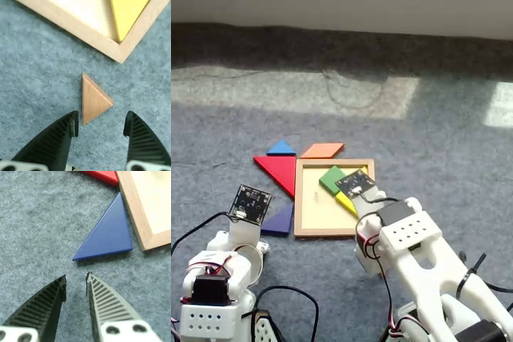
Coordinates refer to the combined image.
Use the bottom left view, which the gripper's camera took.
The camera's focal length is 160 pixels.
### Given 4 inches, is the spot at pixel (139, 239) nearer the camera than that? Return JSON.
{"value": false}

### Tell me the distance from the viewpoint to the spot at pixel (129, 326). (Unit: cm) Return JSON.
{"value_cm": 7.3}

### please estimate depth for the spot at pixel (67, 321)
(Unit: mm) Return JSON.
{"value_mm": 134}

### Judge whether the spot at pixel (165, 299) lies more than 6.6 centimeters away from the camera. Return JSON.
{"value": true}

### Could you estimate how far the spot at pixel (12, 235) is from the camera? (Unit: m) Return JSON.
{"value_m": 0.143}

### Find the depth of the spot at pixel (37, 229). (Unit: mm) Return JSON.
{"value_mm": 142}

